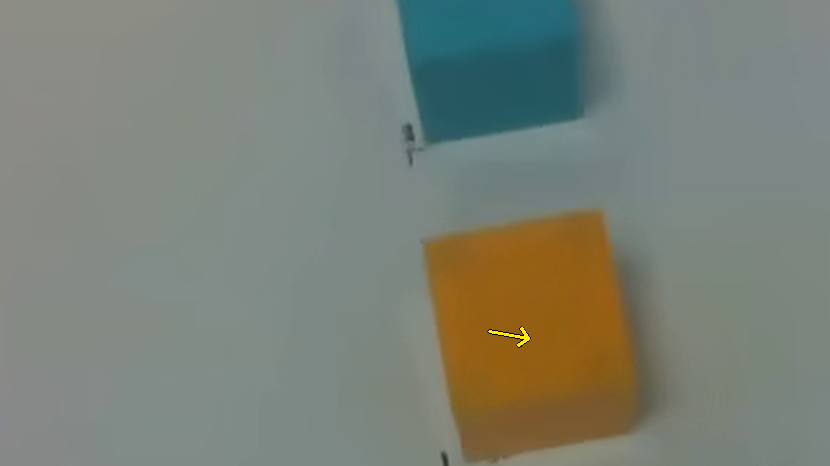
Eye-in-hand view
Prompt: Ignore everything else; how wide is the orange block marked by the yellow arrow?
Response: 0.048 m

